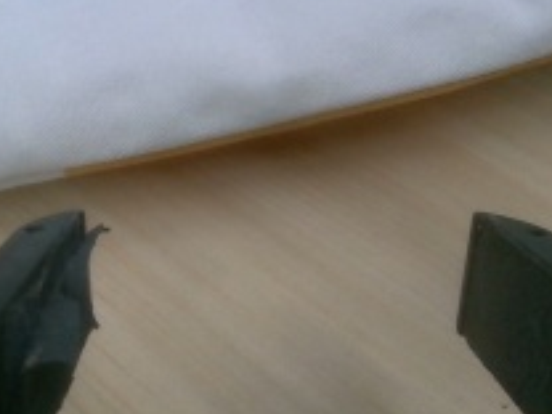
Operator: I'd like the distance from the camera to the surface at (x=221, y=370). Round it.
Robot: 5 in
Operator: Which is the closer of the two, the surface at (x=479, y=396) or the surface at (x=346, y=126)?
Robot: The surface at (x=479, y=396)
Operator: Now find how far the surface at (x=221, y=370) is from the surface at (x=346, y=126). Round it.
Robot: 3 in
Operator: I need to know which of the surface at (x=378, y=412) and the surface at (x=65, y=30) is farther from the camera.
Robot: The surface at (x=65, y=30)
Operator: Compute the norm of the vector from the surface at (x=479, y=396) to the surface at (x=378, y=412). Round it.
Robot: 1 in
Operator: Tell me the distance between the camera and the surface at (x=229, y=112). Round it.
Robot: 6 in
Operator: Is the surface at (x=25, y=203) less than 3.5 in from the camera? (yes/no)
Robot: No
